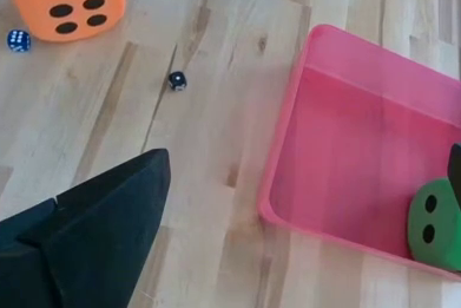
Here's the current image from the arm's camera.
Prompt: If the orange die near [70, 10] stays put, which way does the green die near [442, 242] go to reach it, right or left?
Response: left

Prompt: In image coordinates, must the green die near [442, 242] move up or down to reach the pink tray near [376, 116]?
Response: up

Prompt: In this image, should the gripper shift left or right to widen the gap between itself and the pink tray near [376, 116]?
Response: left

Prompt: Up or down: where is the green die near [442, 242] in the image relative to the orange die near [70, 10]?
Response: down

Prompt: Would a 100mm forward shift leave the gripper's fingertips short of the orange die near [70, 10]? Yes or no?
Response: yes

